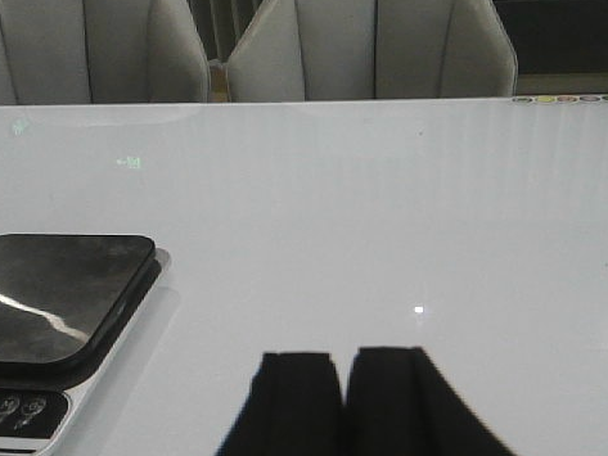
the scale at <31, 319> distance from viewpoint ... 385 millimeters
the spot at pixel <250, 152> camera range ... 715 millimeters
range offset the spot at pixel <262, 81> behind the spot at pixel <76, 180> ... 415 millimeters
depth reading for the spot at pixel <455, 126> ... 747 millimeters
